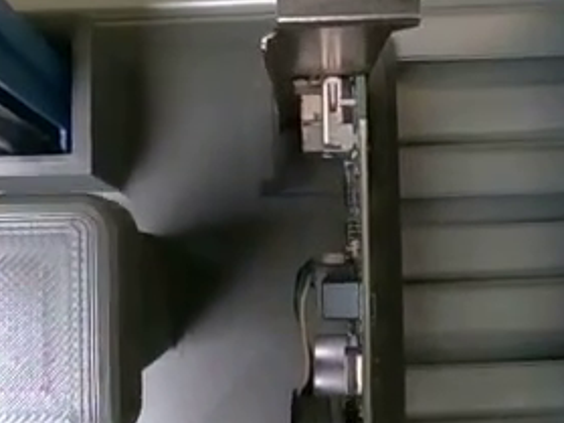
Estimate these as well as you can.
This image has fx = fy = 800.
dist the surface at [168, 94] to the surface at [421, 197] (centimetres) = 7.8
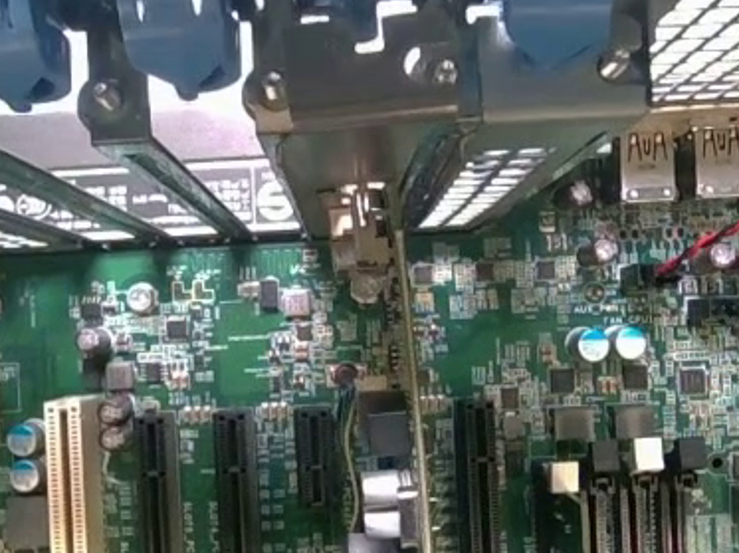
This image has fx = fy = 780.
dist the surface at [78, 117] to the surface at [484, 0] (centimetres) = 5.4
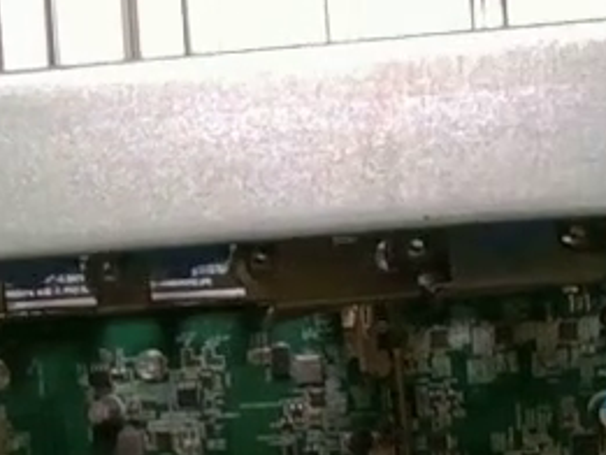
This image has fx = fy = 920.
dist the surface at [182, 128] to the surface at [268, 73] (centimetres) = 0.9
